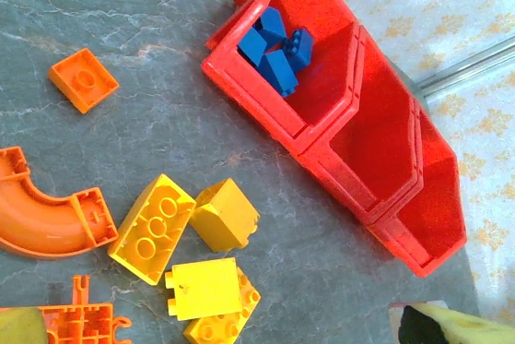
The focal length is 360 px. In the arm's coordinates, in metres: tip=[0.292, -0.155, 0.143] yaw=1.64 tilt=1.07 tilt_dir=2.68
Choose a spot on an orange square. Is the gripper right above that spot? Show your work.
Orange square: pixel (79, 76)
Where the gripper would land: (63, 333)
Error right in the image ≈ -0.011 m (as if seen from straight overhead; perspective puts the point's pixel right of the landing spot)
Error up in the image ≈ 0.153 m
Image right, in the arm's axes = (cos(yaw), sin(yaw)) = (cos(1.64), sin(1.64)) = (-0.069, 0.998)
Image up, in the arm's axes = (-sin(yaw), cos(yaw)) = (-0.998, -0.069)
Move = error right × image right + error up × image up = -0.011 × (-0.069, 0.998) + 0.153 × (-0.998, -0.069) = (-0.152, -0.022) m
Target = tip + move = (0.292, -0.155) + (-0.152, -0.022) = (0.140, -0.177) m
Length of the move = √((-0.152)² + (-0.022)²) = 0.154 m
Lined up (within 0.02 m)? 0.154 ≥ 0.02, so no
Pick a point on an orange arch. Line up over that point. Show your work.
Orange arch: pixel (30, 223)
Where the gripper would land: (63, 333)
Error right in the image ≈ -0.022 m
Error up in the image ≈ 0.053 m
Image right, in the arm's axes = (cos(yaw), sin(yaw)) = (cos(1.64), sin(1.64)) = (-0.069, 0.998)
Image up, in the arm's axes = (-sin(yaw), cos(yaw)) = (-0.998, -0.069)
Move = error right × image right + error up × image up = -0.022 × (-0.069, 0.998) + 0.053 × (-0.998, -0.069) = (-0.051, -0.026) m
Target = tip + move = (0.292, -0.155) + (-0.051, -0.026) = (0.241, -0.181) m
Length of the move = √((-0.051)² + (-0.026)²) = 0.057 m
Lined up to begin with (within 0.02 m)? 0.057 ≥ 0.02, so no
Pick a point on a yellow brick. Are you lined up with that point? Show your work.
Yellow brick: pixel (225, 217)
Where the gripper would land: (63, 333)
Error right in the image ≈ 0.091 m
Error up in the image ≈ 0.075 m
Image right, in the arm's axes = (cos(yaw), sin(yaw)) = (cos(1.64), sin(1.64)) = (-0.069, 0.998)
Image up, in the arm's axes = (-sin(yaw), cos(yaw)) = (-0.998, -0.069)
Move = error right × image right + error up × image up = 0.091 × (-0.069, 0.998) + 0.075 × (-0.998, -0.069) = (-0.081, 0.086) m
Target = tip + move = (0.292, -0.155) + (-0.081, 0.086) = (0.211, -0.069) m
Length of the move = √((-0.081)² + 0.086²) = 0.118 m
Lined up (within 0.02 m)? 0.118 ≥ 0.02, so no
